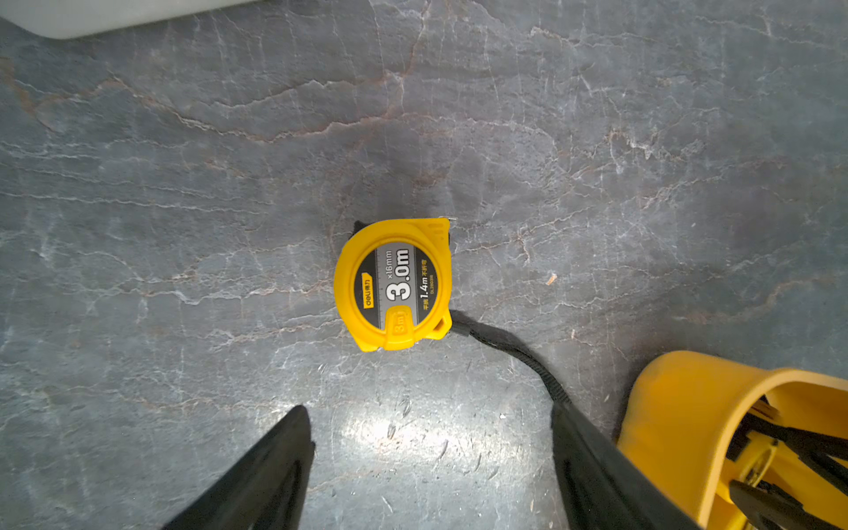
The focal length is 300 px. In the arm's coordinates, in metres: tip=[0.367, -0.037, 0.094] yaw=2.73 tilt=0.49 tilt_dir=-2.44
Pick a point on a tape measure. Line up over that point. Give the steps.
Tape measure: pixel (393, 269)
Where the gripper would land: (396, 344)
Offset right in the picture ≈ -0.006 m
Offset up in the picture ≈ 0.043 m
Picture right, in the arm's axes = (cos(yaw), sin(yaw)) = (cos(2.73), sin(2.73)) = (-0.916, 0.400)
Picture up, in the arm's axes = (-sin(yaw), cos(yaw)) = (-0.400, -0.916)
Move = offset right × picture right + offset up × picture up = -0.006 × (-0.916, 0.400) + 0.043 × (-0.400, -0.916) = (-0.012, -0.042) m
New position = tip + move = (0.367, -0.037) + (-0.012, -0.042) = (0.355, -0.079) m
Length of the move = √((-0.012)² + (-0.042)²) = 0.044 m
Lined up before moving (within 0.02 m)? 0.044 ≥ 0.02, so no
